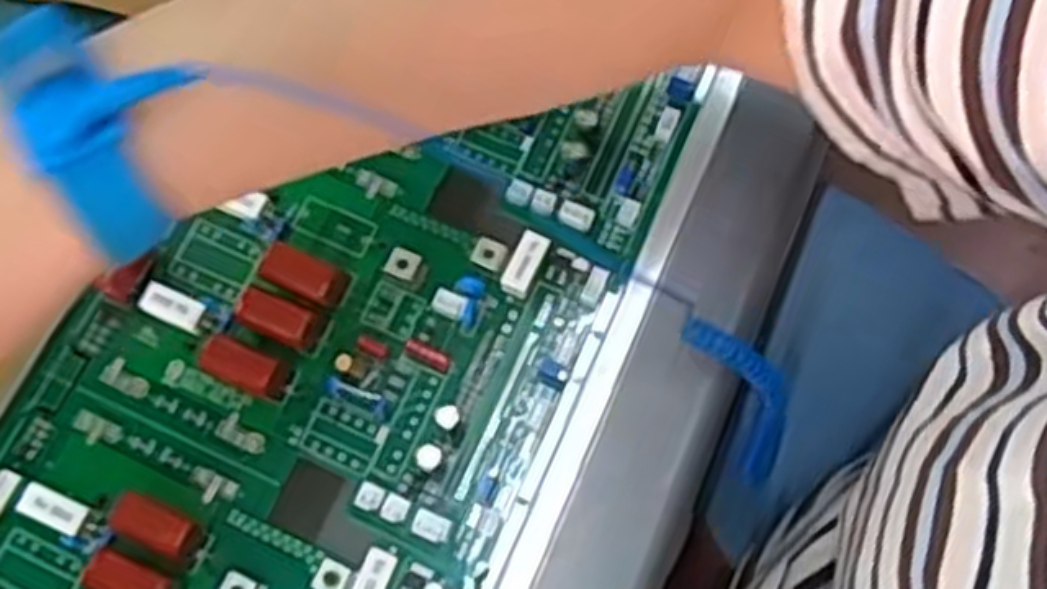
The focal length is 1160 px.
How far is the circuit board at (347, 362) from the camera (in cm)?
41.2
